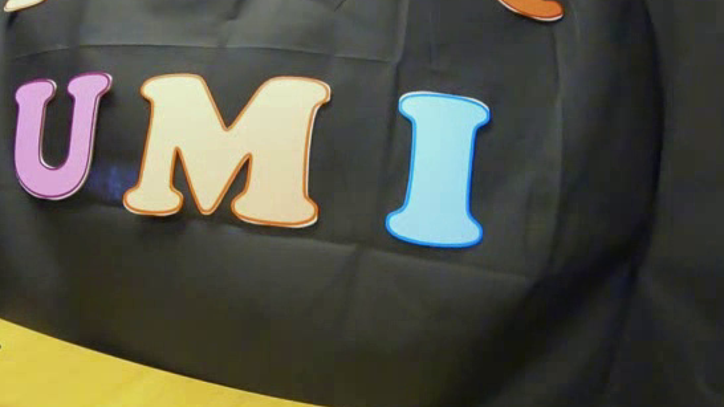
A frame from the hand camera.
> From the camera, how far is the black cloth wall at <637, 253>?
Depth: 72.0 centimeters.
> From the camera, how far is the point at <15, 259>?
Depth: 74.1 centimeters.
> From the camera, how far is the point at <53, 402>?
Depth: 48.6 centimeters.
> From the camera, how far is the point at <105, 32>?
Depth: 77.7 centimeters.
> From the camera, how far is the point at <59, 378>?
Depth: 57.0 centimeters.
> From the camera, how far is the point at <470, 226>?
Depth: 71.3 centimeters.
